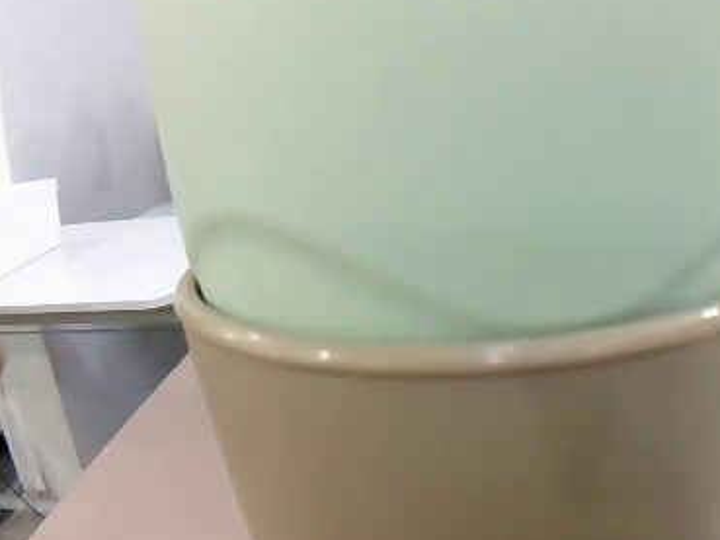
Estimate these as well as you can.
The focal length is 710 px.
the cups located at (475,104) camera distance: 5.4 centimetres
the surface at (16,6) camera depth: 175.7 centimetres
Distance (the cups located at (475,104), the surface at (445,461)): 3.1 centimetres
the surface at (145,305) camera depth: 104.6 centimetres
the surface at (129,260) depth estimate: 130.5 centimetres
